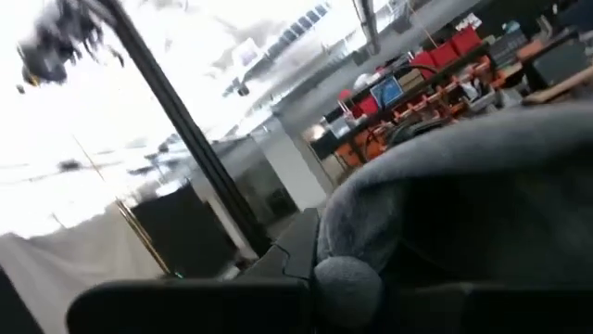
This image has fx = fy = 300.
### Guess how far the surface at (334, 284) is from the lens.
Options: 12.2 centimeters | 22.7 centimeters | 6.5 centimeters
6.5 centimeters

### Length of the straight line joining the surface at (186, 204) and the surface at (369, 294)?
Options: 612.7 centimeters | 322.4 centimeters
322.4 centimeters

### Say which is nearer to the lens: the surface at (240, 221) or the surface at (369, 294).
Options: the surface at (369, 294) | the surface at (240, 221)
the surface at (369, 294)

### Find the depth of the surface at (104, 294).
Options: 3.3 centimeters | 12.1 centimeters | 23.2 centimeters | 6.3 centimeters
3.3 centimeters

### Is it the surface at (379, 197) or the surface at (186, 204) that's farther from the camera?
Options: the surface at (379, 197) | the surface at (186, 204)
the surface at (186, 204)

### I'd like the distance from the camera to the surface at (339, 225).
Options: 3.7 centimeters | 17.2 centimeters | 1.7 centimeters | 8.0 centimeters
8.0 centimeters

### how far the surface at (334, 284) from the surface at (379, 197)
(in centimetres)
2.9 centimeters

